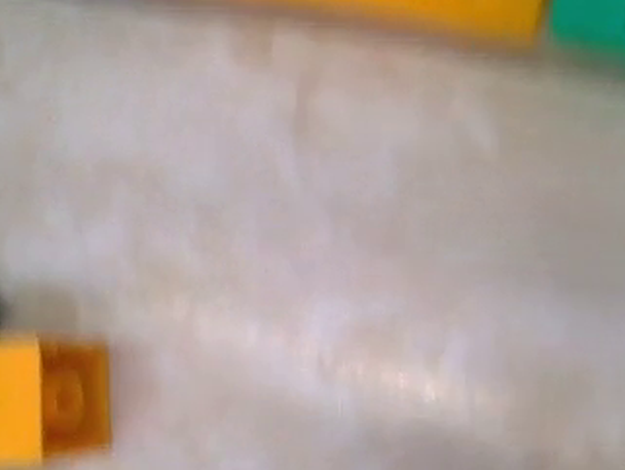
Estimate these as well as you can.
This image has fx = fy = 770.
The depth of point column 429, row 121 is 8 in.
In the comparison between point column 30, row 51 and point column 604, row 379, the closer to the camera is point column 604, row 379.
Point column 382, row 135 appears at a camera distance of 8 in.
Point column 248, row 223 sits 9 in from the camera.
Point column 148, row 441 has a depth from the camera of 8 in.
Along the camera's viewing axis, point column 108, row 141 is 9 in out.
